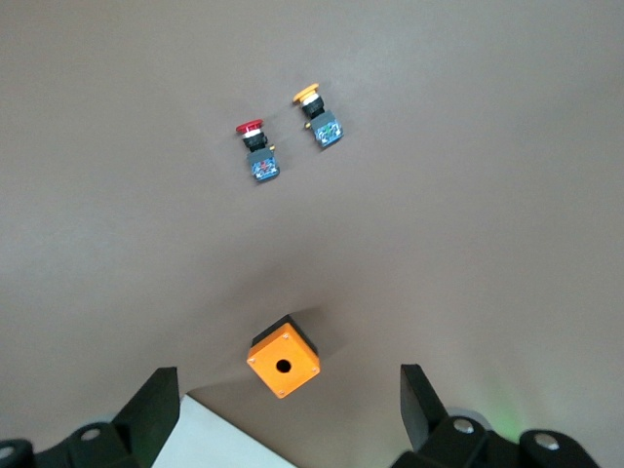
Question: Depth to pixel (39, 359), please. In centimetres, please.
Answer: 57.3 cm

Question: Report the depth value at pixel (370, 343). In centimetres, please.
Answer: 58.8 cm

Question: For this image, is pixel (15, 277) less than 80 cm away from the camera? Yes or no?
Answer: yes

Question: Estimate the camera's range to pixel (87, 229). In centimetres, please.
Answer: 53.7 cm

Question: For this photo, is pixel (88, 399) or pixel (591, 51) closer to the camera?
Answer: pixel (591, 51)

